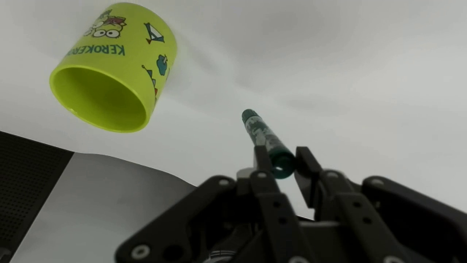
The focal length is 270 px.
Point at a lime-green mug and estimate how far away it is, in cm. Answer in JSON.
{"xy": [116, 69], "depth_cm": 21.1}
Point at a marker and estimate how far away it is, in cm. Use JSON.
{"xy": [263, 133], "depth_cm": 20.0}
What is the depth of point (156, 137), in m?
0.448
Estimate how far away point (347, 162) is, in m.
0.425
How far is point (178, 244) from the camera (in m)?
0.086
